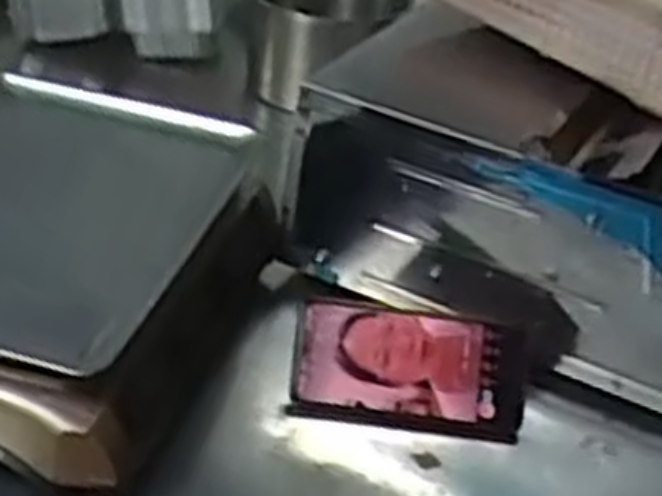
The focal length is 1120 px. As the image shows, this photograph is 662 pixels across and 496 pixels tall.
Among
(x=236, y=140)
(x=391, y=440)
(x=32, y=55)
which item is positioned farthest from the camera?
(x=32, y=55)

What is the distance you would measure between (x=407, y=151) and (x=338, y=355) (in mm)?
155

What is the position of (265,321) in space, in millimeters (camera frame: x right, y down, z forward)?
(-52, 59, 887)

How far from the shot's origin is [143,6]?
122.5cm

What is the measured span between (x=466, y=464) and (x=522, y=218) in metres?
0.175

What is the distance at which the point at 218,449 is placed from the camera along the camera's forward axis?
73.0cm

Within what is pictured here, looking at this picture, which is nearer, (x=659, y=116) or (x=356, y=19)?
(x=659, y=116)

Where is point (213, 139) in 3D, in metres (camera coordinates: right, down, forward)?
(-0.089, -0.082, 0.843)

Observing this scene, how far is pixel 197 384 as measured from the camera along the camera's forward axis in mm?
778

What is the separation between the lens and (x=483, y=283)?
0.832m

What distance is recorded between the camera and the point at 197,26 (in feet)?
4.005

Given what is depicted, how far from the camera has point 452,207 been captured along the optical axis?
81.6 centimetres

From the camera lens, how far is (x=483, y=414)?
0.776 m

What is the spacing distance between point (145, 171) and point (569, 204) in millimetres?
313

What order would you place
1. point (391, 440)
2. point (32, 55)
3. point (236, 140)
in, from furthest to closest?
point (32, 55) > point (236, 140) > point (391, 440)

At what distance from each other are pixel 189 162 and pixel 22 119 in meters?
0.141

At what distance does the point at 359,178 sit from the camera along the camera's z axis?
83.6 cm

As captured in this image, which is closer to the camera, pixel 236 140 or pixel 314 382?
pixel 314 382

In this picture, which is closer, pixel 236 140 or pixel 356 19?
pixel 236 140

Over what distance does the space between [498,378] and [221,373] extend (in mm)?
198

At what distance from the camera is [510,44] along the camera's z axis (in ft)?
2.915

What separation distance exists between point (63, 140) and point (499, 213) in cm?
33.6

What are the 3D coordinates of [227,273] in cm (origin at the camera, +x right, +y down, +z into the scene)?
(-8.3, 2.0, 88.5)
